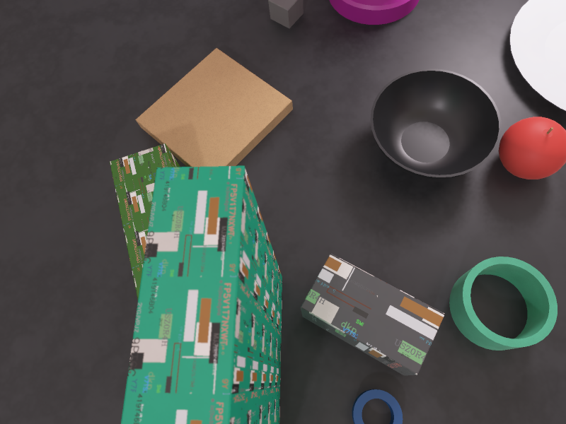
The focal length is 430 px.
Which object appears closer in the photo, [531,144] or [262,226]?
[262,226]

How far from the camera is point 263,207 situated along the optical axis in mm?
546

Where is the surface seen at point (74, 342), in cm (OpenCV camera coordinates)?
(-24.3, 15.2, 50.2)

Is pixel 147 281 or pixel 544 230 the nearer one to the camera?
pixel 147 281

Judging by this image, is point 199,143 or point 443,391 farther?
point 199,143

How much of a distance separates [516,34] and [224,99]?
0.412 meters

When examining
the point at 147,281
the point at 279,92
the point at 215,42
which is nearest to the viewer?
the point at 147,281

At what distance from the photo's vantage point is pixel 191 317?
216 mm

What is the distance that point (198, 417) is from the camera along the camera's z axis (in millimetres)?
199

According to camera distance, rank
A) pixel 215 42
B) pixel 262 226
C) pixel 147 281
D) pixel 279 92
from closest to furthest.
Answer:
1. pixel 147 281
2. pixel 262 226
3. pixel 279 92
4. pixel 215 42

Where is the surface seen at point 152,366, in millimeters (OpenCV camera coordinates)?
(-63, 75, 208)

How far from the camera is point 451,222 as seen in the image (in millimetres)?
521

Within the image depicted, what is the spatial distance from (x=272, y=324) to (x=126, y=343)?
205mm

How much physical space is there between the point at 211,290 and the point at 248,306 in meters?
0.043

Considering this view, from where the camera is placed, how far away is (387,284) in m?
0.430

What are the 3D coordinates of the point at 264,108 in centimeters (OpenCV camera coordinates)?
(-2.4, -13.9, 57.6)

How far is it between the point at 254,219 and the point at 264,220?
0.841 ft

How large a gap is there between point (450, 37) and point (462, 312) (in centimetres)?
40.2

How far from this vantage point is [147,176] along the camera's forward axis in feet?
1.607

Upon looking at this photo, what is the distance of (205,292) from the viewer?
0.721 feet

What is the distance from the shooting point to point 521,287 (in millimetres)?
478

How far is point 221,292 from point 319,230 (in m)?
0.320

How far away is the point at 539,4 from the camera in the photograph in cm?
61.2
